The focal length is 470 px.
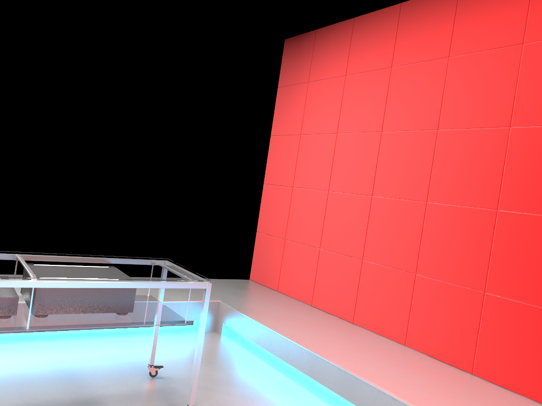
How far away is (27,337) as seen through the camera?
9.96 feet

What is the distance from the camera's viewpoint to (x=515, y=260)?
106 inches

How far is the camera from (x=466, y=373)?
282cm

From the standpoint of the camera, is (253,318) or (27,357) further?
(253,318)

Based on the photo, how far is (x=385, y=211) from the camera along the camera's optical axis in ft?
11.5

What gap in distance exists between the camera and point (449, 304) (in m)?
2.99

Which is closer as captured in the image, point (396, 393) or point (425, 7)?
point (396, 393)

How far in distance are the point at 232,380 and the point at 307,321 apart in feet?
2.80

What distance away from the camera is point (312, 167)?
167 inches

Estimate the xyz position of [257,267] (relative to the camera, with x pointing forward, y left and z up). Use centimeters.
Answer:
(475, 14, -65)

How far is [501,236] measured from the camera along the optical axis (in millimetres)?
2768

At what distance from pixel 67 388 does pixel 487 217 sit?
256 cm

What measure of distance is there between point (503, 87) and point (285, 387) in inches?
88.8

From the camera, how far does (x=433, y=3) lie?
3355 mm

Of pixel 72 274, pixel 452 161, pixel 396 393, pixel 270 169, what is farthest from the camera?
pixel 270 169

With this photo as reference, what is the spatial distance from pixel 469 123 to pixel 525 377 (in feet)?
5.05

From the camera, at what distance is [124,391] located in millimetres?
2479

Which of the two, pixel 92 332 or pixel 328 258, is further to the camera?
pixel 328 258

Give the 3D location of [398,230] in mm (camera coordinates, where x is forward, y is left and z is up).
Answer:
(3378, -920, -196)

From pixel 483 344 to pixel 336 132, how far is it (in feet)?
6.64

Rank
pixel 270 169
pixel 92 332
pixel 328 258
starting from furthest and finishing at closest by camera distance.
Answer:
pixel 270 169 → pixel 328 258 → pixel 92 332

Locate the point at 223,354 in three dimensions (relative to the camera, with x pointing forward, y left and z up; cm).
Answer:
(325, 33, -105)

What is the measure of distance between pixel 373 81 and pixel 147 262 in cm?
232
